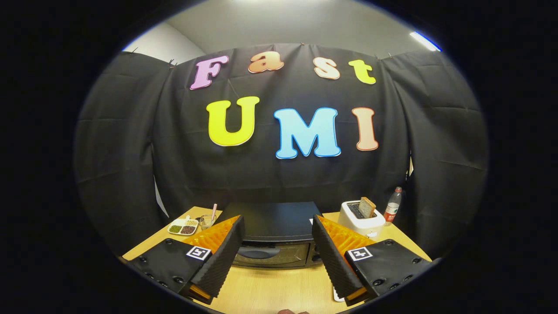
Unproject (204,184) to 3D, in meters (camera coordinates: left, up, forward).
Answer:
(0.478, -0.180, 0.750)

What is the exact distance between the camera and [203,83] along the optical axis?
0.730 meters

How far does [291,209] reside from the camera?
1.447 ft

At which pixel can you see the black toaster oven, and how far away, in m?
(274, 235), 0.296 m

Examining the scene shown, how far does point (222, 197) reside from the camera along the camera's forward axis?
0.754 meters

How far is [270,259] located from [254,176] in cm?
52.9

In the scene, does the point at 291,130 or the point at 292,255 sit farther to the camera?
the point at 291,130

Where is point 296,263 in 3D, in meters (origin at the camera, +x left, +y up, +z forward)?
(-0.038, -0.328, 0.277)

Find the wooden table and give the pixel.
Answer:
(270, 287)

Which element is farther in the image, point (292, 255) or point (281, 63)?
point (281, 63)

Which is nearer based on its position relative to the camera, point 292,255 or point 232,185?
point 292,255

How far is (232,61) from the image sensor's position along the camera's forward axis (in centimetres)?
72.1

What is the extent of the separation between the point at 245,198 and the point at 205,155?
14.68 inches

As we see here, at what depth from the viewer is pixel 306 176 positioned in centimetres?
75.3

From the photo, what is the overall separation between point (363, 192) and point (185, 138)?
3.965 ft

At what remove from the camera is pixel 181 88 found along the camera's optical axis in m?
0.719

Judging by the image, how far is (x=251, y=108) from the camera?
0.733m

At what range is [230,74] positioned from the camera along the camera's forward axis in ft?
2.380

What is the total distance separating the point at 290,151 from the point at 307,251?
56.9cm
